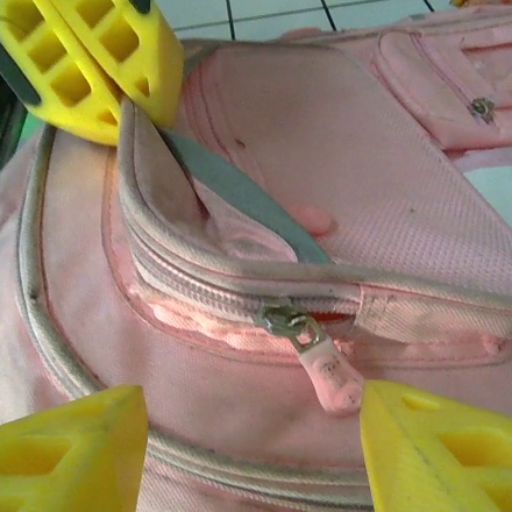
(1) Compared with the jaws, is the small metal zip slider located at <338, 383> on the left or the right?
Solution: right
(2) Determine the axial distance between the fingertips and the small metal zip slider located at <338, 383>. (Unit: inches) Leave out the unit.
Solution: 0.9
